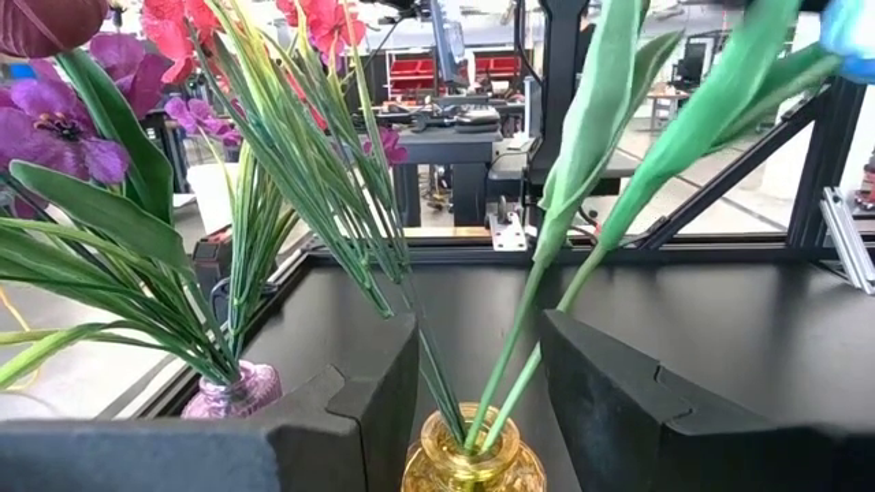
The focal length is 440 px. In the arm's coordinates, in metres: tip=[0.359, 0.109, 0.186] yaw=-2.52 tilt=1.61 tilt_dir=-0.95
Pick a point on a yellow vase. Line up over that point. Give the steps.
Yellow vase: pixel (506, 470)
Where the gripper would land: below the picture
Gap right in the picture ≈ 0.012 m
Gap up in the picture ≈ 0.054 m
Picture right, in the arm's axes = (cos(yaw), sin(yaw)) = (cos(-2.52), sin(-2.52)) = (-0.813, -0.582)
Picture up, in the arm's axes = (-sin(yaw), cos(yaw)) = (0.582, -0.813)
Move = gap right · picture right + gap up · picture up = 0.012 · (-0.813, -0.582) + 0.054 · (0.582, -0.813) = (0.022, -0.051) m
New position = tip + move = (0.359, 0.109) + (0.022, -0.051) = (0.381, 0.058) m
Distance to move = √(0.022² + (-0.051)²) = 0.056 m
Lined up before moving (within 0.02 m)? 0.056 ≥ 0.02, so no
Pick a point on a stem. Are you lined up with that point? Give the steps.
Stem: pixel (469, 443)
Where the gripper would land: below the picture
Gap right in the picture ≈ -0.003 m
Gap up in the picture ≈ 0.063 m
Picture right, in the arm's axes = (cos(yaw), sin(yaw)) = (cos(-2.52), sin(-2.52)) = (-0.813, -0.582)
Picture up, in the arm's axes = (-sin(yaw), cos(yaw)) = (0.582, -0.813)
Move = gap right · picture right + gap up · picture up = -0.003 · (-0.813, -0.582) + 0.063 · (0.582, -0.813) = (0.039, -0.049) m
New position = tip + move = (0.359, 0.109) + (0.039, -0.049) = (0.398, 0.060) m
Distance to move = √(0.039² + (-0.049)²) = 0.063 m
Lined up (within 0.02 m)? 0.063 ≥ 0.02, so no
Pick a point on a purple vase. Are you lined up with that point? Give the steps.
Purple vase: pixel (220, 402)
Where the gripper would land: below the picture
Gap right in the picture ≈ -0.155 m
Gap up in the picture ≈ 0.131 m
Picture right, in the arm's axes = (cos(yaw), sin(yaw)) = (cos(-2.52), sin(-2.52)) = (-0.813, -0.582)
Picture up, in the arm's axes = (-sin(yaw), cos(yaw)) = (0.582, -0.813)
Move = gap right · picture right + gap up · picture up = -0.155 · (-0.813, -0.582) + 0.131 · (0.582, -0.813) = (0.202, -0.016) m
New position = tip + move = (0.359, 0.109) + (0.202, -0.016) = (0.561, 0.093) m
Distance to move = √(0.202² + (-0.016)²) = 0.203 m
Lined up (within 0.02 m)? 0.203 ≥ 0.02, so no
